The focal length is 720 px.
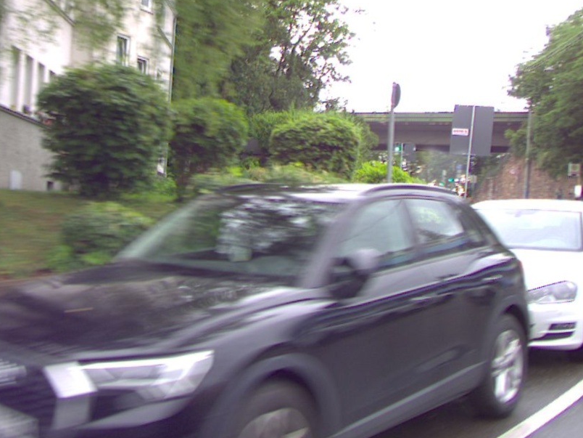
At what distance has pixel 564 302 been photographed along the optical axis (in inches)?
273

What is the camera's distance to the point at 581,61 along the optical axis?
51983 millimetres

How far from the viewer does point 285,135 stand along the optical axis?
1399 centimetres

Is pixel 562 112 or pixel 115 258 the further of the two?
pixel 562 112

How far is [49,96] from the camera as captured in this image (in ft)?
32.8

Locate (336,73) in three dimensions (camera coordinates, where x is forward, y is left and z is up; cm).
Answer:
(6273, -354, 1197)

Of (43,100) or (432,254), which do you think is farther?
(43,100)

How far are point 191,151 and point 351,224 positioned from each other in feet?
26.2

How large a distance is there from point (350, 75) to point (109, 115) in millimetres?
53361

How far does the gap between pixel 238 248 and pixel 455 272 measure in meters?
1.36

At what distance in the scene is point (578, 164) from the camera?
59.9 metres

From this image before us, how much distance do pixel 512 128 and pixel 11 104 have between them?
62339 millimetres

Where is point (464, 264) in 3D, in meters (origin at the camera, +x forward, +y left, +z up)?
(4.90, -1.06, -0.27)

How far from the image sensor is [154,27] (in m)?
7.23

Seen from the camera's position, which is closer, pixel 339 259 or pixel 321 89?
pixel 339 259

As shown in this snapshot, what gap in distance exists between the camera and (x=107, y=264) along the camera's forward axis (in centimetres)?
413

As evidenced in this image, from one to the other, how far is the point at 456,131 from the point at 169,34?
62.5ft

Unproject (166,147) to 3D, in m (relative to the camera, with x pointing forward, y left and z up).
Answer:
(10.62, 1.88, 1.03)

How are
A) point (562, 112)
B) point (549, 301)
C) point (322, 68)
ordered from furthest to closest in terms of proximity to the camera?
point (322, 68) → point (562, 112) → point (549, 301)

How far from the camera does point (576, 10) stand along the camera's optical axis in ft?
203

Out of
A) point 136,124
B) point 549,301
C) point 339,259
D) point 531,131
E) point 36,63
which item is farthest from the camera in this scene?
point 531,131

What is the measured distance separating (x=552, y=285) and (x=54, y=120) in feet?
21.9

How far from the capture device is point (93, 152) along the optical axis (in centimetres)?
998
